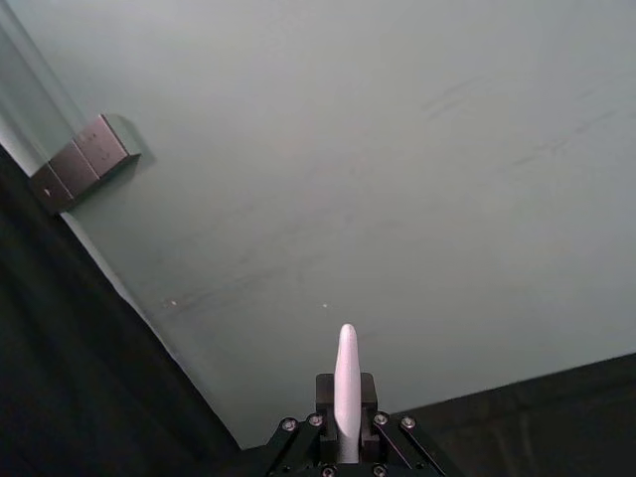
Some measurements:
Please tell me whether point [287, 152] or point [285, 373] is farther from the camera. point [285, 373]
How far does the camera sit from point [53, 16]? 70.4 cm
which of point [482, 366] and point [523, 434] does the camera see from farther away point [482, 366]
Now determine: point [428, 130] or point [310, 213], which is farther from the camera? point [310, 213]
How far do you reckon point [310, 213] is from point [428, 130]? 25.0 cm
